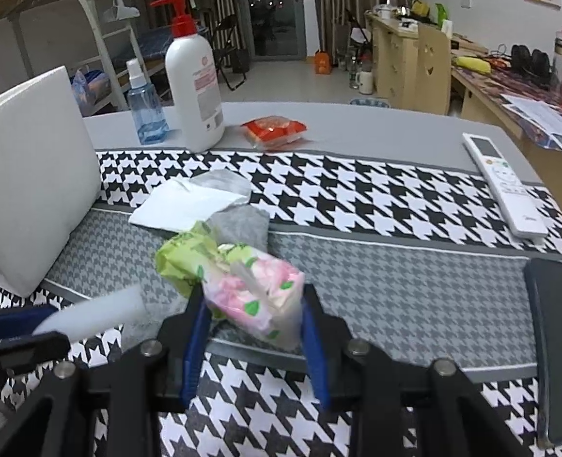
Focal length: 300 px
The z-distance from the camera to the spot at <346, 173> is 0.307m.
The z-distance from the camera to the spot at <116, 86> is 1.533m.
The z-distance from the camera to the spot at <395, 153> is 0.332m.
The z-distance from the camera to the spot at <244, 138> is 0.375m.
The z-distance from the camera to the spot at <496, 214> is 0.249m.
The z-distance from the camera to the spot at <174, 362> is 0.073m.
